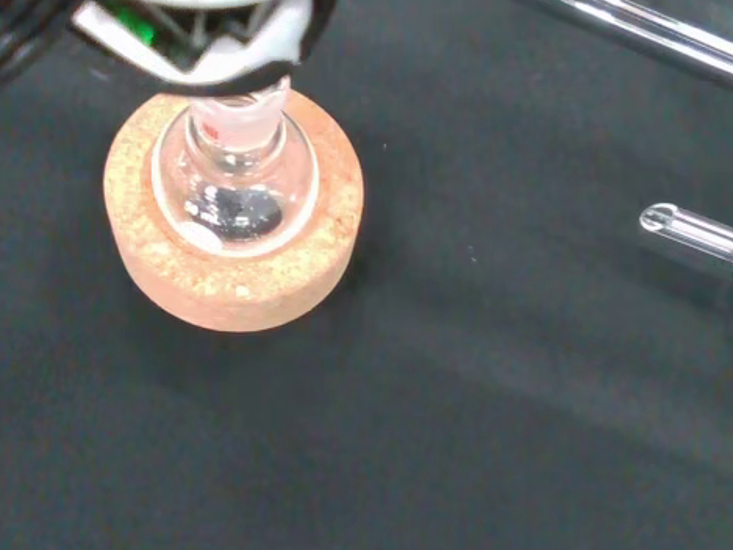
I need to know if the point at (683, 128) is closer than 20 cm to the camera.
No

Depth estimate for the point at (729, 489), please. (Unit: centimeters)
31.5 cm or so.

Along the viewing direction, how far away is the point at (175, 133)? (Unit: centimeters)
Looks like 28.9 cm.

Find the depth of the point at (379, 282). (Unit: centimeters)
Approximately 32.7 cm.

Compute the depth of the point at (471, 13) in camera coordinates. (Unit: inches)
About 14.9 in.

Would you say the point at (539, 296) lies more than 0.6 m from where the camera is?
No

